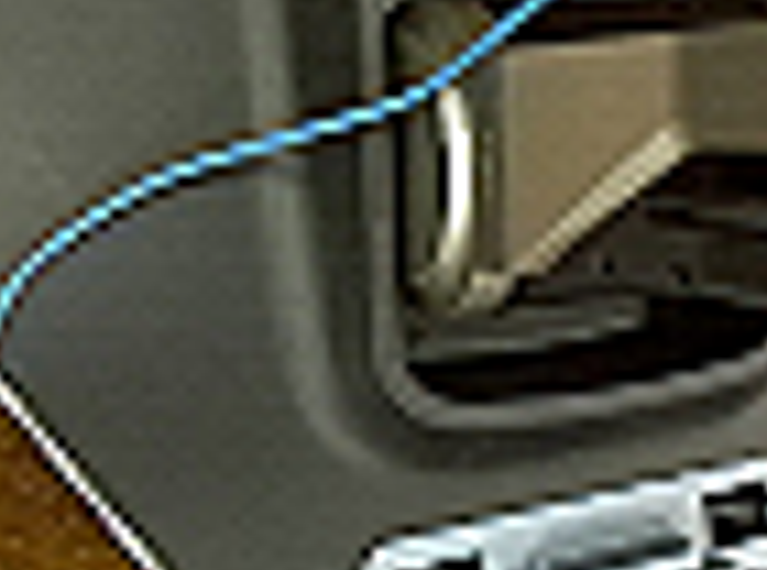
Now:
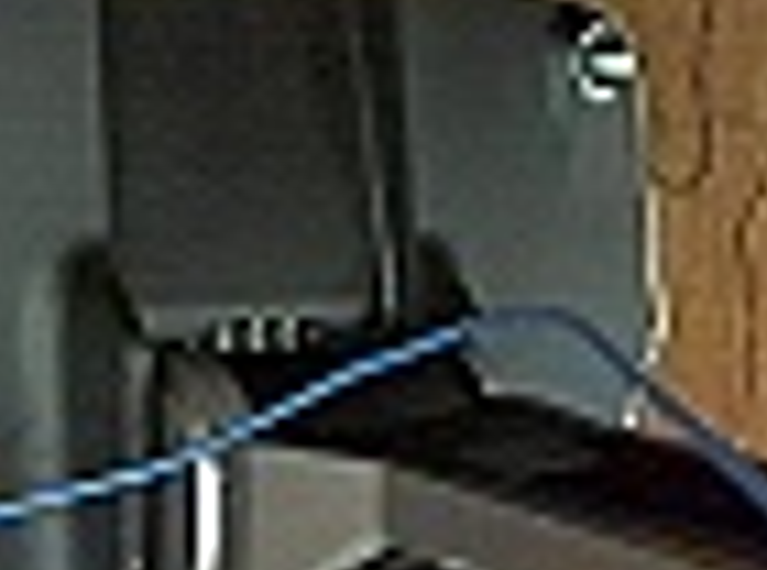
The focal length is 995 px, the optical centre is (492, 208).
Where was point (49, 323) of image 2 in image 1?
out of view
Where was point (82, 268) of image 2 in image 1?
out of view
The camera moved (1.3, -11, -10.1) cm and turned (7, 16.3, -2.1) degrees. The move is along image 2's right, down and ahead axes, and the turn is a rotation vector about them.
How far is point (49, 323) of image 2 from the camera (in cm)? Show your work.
Match in image 1: out of view, so can't triangulate
Estimated depth ≈ 46.3 cm
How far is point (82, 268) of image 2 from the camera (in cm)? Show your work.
Match in image 1: out of view, so can't triangulate
Estimated depth ≈ 47.5 cm
